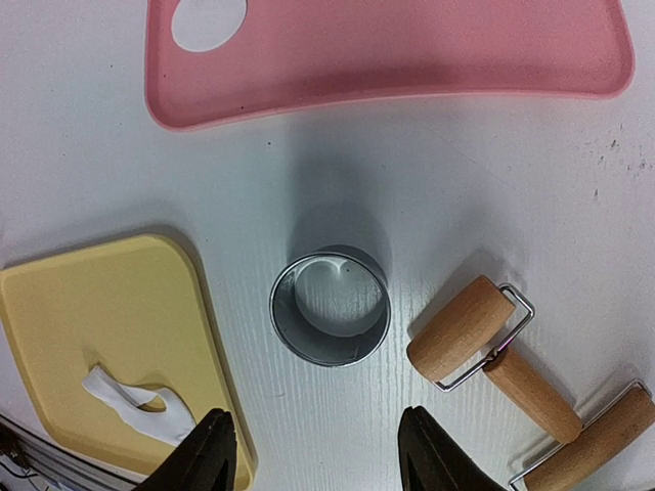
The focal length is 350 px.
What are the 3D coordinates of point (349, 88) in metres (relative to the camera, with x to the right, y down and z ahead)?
(0.017, -0.091, 0.190)

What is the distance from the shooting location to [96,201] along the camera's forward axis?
0.217 meters

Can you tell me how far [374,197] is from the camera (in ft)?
0.647

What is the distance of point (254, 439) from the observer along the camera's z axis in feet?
0.726

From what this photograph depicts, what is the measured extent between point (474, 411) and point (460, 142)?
0.173 m

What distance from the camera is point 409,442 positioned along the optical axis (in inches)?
3.37

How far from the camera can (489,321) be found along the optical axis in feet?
0.549

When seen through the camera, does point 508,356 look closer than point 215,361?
Yes

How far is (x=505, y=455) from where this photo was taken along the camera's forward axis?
203mm

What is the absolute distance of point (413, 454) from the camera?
83 mm

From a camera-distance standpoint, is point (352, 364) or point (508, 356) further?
point (352, 364)

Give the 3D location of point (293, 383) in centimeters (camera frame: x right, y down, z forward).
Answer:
(-1.8, 8.8, 21.4)

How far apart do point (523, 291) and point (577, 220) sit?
0.060 meters

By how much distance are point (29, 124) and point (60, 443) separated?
318 millimetres

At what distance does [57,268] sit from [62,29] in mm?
209

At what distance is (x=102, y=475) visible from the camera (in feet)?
0.899

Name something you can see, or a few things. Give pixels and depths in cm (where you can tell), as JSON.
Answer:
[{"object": "wooden rolling pin", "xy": [461, 327], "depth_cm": 17.1}, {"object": "pink tray", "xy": [409, 51], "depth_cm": 18.3}, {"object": "yellow tray", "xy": [92, 307], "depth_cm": 22.3}, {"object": "metal ring cutter", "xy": [287, 327]}]

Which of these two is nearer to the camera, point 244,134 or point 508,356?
point 508,356
